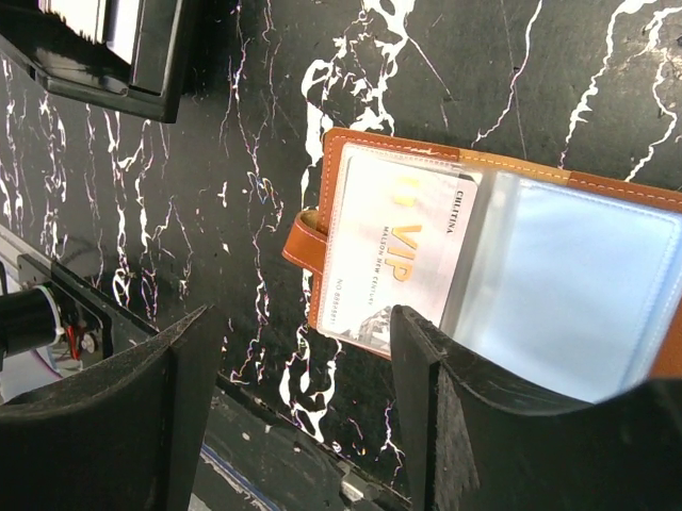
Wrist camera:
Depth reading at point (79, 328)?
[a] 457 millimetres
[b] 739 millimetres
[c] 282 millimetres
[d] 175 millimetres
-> [a] 457 millimetres
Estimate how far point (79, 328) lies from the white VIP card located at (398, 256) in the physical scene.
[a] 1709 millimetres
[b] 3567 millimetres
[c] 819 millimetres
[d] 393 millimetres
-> [d] 393 millimetres
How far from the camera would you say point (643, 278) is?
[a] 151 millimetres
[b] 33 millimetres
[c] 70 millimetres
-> [a] 151 millimetres
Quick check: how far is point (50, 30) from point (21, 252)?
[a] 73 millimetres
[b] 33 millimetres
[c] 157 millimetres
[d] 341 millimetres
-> [d] 341 millimetres
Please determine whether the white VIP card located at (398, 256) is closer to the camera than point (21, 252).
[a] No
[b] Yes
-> [b] Yes
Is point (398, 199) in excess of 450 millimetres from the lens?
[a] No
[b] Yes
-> [a] No
